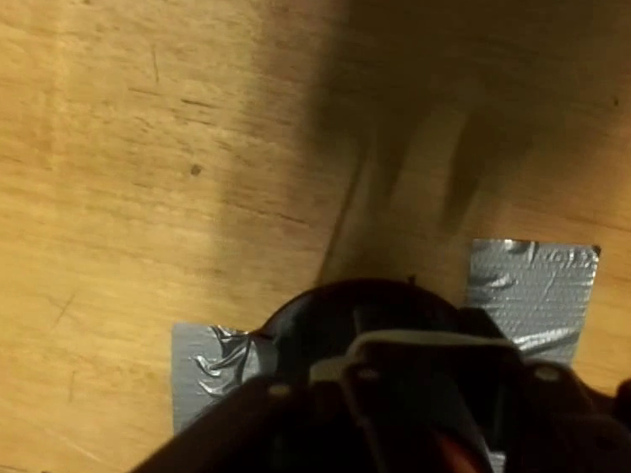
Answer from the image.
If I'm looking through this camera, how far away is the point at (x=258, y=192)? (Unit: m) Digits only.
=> 0.231
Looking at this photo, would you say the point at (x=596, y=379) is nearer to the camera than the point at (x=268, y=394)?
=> no
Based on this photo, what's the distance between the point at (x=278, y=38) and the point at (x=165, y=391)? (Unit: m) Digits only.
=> 0.154
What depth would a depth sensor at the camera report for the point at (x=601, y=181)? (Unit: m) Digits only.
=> 0.227
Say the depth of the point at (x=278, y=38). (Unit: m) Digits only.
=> 0.211
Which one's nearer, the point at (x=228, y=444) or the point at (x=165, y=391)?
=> point at (x=228, y=444)
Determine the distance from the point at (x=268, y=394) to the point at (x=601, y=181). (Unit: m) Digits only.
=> 0.166
